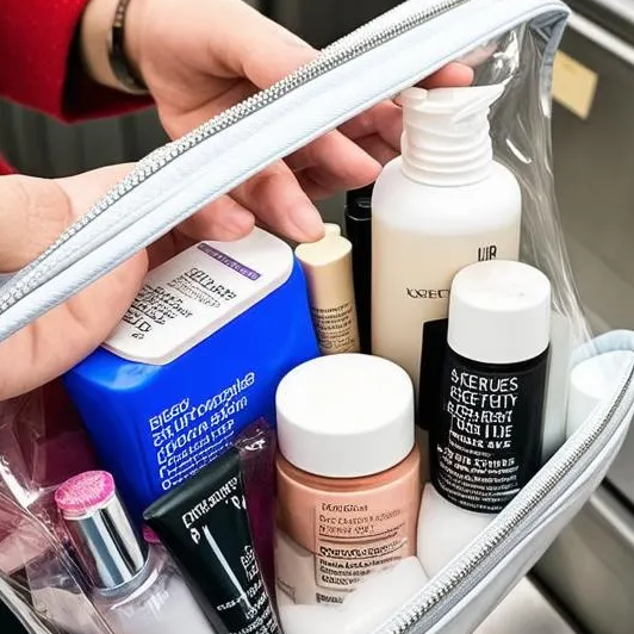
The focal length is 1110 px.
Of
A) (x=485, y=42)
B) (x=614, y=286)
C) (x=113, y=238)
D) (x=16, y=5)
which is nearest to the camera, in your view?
(x=113, y=238)

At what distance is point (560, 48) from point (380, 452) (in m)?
0.42

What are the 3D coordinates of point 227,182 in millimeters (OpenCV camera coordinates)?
(-26, -38, 318)

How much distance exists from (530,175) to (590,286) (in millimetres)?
313

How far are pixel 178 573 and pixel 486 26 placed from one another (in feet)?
0.67

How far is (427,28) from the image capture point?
14.3 inches

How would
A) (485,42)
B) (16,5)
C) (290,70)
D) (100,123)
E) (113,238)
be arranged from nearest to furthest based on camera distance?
(113,238), (485,42), (290,70), (16,5), (100,123)

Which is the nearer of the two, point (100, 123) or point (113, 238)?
point (113, 238)

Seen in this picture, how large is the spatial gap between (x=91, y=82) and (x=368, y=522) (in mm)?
300

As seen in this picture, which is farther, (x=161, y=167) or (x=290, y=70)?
(x=290, y=70)

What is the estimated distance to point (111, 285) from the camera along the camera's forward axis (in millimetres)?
343

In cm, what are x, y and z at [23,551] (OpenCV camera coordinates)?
(-9, 8, 35)

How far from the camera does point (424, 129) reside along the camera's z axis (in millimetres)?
364

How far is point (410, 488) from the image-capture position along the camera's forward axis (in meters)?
0.38

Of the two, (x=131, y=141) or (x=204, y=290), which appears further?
(x=131, y=141)

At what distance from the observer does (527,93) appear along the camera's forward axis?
425 mm

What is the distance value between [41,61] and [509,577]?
0.33m

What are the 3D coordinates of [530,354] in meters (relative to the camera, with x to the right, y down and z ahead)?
(0.07, 0.01, 0.37)

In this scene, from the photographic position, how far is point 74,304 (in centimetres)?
34

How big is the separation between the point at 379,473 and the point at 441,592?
0.04 metres

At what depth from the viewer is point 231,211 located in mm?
369

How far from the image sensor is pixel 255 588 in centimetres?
37

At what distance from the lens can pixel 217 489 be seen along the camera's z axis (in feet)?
1.15
